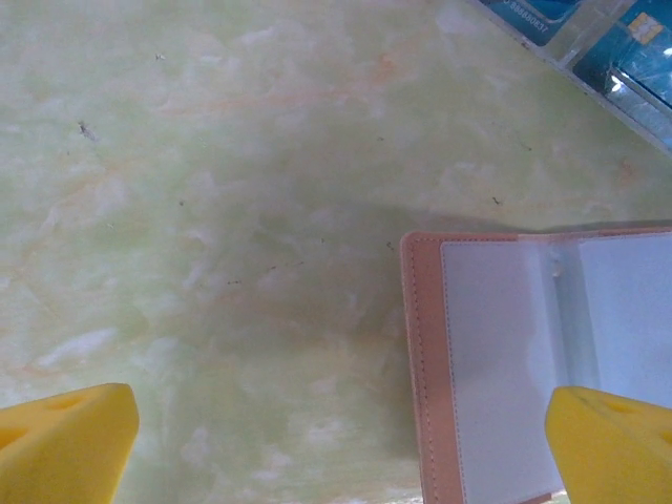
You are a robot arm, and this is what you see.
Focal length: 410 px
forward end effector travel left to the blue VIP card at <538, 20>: 14.6 centimetres.
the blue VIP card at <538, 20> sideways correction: 8.8 centimetres to the right.
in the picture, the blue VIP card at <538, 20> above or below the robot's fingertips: Above.
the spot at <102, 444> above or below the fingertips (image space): Below.
